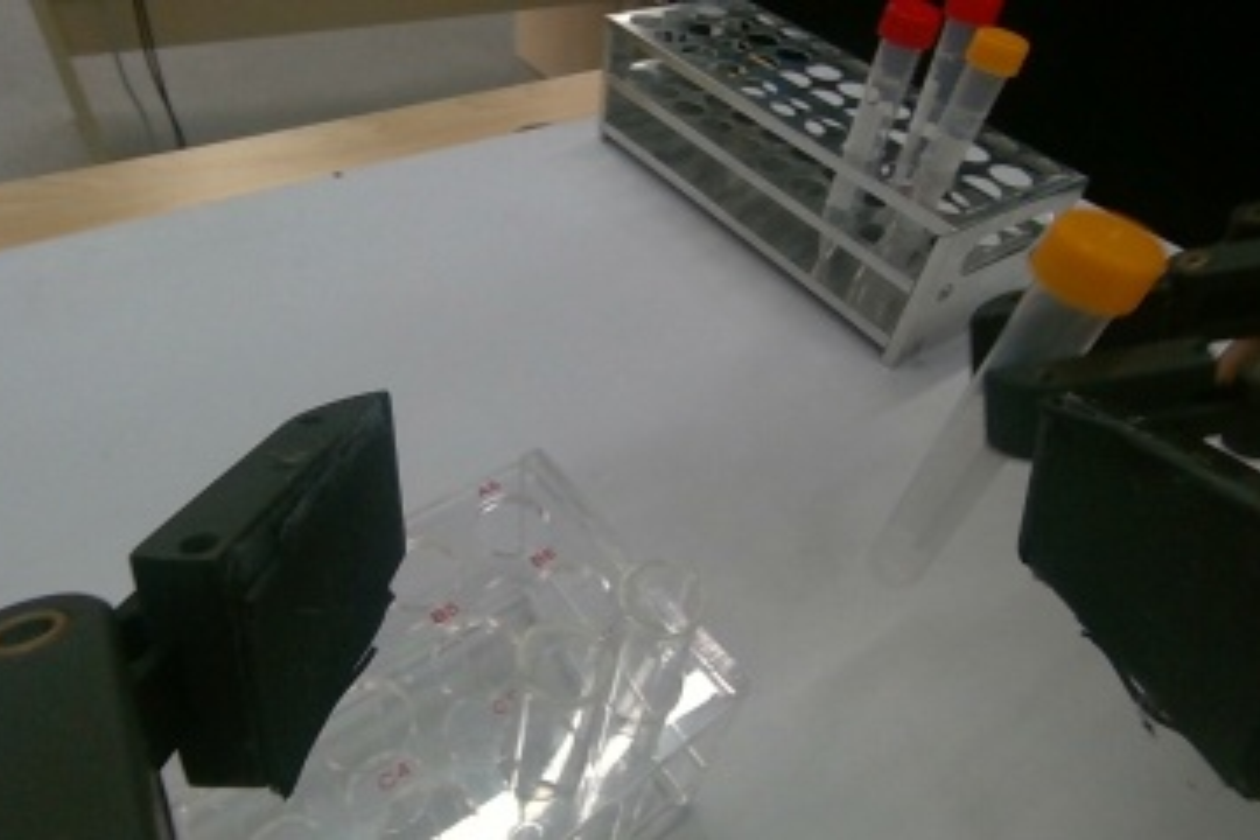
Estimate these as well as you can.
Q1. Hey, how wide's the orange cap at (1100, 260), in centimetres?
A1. 2.1cm

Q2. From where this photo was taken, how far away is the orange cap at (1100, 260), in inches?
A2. 5.4in

